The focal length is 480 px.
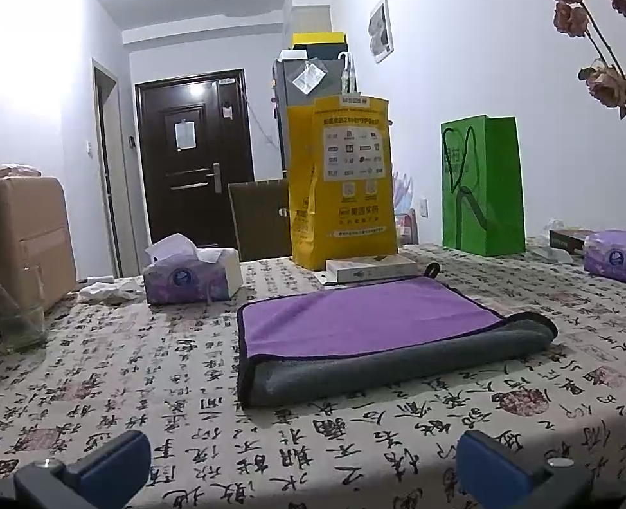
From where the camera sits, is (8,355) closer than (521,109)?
Yes

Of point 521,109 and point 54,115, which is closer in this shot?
point 521,109

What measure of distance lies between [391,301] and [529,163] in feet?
3.351

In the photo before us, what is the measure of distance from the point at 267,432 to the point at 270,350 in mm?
153

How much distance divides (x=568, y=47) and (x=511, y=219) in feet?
2.012

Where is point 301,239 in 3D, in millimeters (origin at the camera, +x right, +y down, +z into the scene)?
(-22, -28, 902)

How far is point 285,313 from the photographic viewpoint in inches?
22.72

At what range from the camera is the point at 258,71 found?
15.922 feet

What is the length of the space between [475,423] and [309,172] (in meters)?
0.641

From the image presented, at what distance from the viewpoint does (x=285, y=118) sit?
3410 mm

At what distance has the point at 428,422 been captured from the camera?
0.310m

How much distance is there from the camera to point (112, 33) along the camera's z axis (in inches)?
157.59

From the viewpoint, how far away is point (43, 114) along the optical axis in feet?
8.784

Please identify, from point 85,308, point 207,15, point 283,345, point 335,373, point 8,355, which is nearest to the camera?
point 335,373

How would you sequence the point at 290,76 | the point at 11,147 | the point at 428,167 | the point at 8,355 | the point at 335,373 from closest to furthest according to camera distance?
the point at 335,373 < the point at 8,355 < the point at 428,167 < the point at 11,147 < the point at 290,76

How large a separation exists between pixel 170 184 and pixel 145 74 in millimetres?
1261

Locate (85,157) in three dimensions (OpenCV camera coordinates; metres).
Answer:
(-1.665, -0.760, 3.236)

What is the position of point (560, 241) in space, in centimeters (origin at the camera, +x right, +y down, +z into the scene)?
(50.7, -3.9, 89.7)

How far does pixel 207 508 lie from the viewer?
0.792ft

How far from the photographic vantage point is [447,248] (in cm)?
99.8

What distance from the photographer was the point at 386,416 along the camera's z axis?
32.7 centimetres

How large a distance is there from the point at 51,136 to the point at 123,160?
1728mm

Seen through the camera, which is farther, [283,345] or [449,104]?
[449,104]
